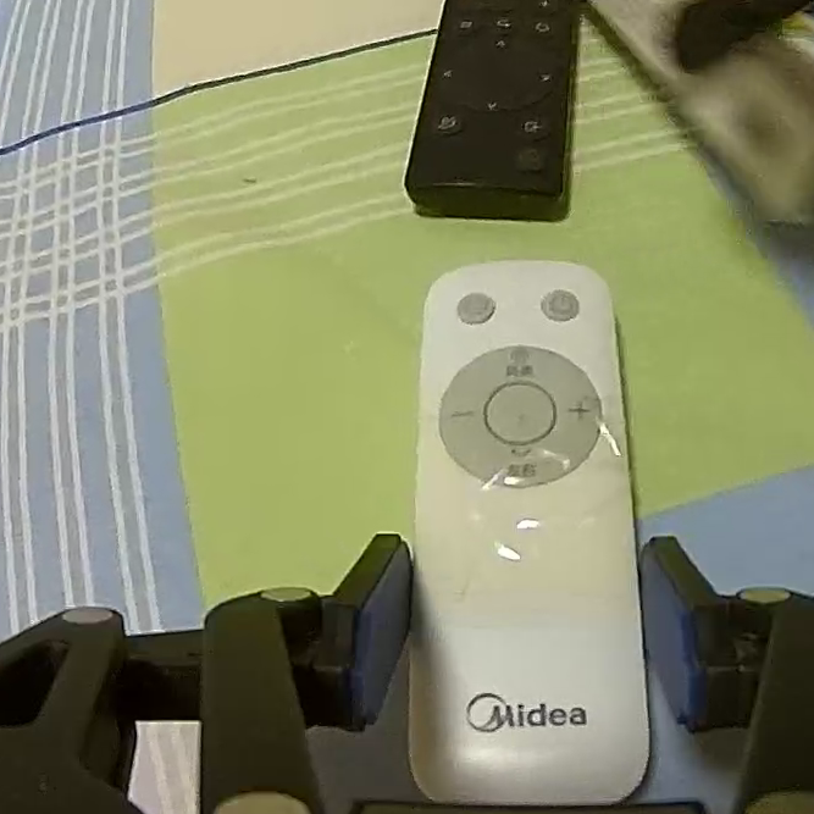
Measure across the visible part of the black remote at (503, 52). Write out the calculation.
True size: about 4.0 cm
Opposite edges: (433, 49), (575, 57)
Size in the image = sqrt((575 - 433)^2 + (57 - 49)^2) = 142 px
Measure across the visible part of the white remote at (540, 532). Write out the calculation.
True size: about 3.8 cm
Opposite edges: (414, 532), (633, 532)
Size in the image = 633 - 414 = 219 px
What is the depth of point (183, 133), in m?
0.249
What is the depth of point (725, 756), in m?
0.147
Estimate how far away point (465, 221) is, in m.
0.226
